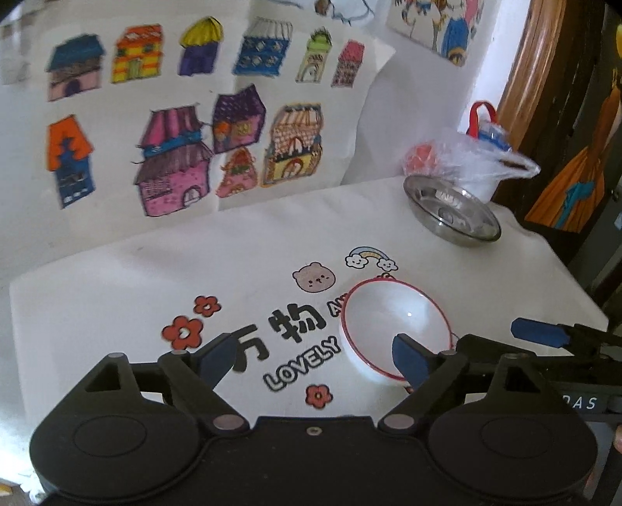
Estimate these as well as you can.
- How far off is the counter at <116, 304> from whoever took this picture (centimeters)?
= 19.4
- Depth of the spot at <119, 366> from the viewer (centimeters)?
= 7.6
- Verify: the spot at <378, 378> has smaller depth from the camera than the spot at <303, 277>. Yes or no?
= Yes.
- Okay, the spot at <252, 53> versus the spot at <71, 175>: which one's closer to the camera?
= spot at <71, 175>
